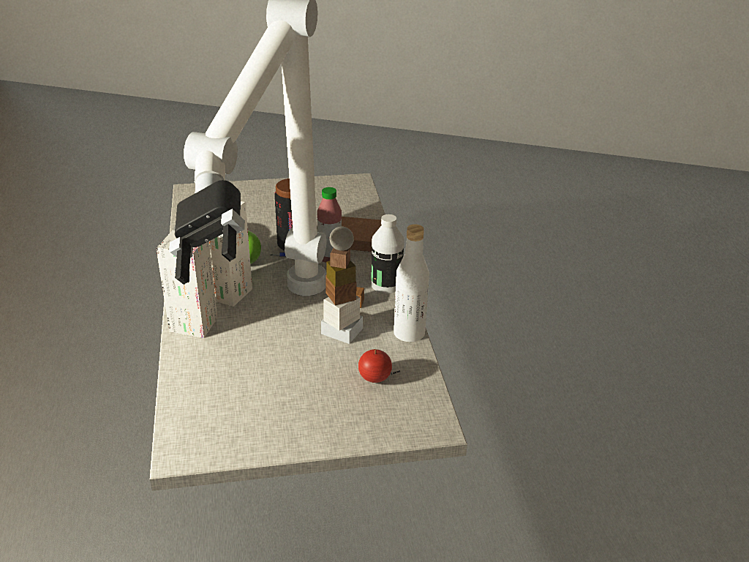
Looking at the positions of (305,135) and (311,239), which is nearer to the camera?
(305,135)

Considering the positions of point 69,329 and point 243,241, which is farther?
point 69,329

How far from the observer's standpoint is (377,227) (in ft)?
5.930

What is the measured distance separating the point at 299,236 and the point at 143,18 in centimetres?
285.8

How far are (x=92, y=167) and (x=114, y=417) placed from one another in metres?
1.629

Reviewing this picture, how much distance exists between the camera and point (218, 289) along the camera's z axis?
5.199 feet

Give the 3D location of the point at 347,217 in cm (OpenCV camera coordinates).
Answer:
(-6.1, -14.5, 184.0)

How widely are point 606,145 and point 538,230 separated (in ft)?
2.745

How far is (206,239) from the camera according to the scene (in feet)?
4.012

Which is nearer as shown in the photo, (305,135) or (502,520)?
(305,135)

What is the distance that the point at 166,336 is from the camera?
1512 mm

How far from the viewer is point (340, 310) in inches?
57.56

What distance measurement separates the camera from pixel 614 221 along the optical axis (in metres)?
3.238

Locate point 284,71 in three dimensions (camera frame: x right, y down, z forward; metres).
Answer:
(-0.154, -0.356, 1.361)

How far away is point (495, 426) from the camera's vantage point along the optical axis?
2268mm

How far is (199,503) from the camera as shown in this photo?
2.021 m

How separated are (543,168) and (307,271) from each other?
225.2 centimetres
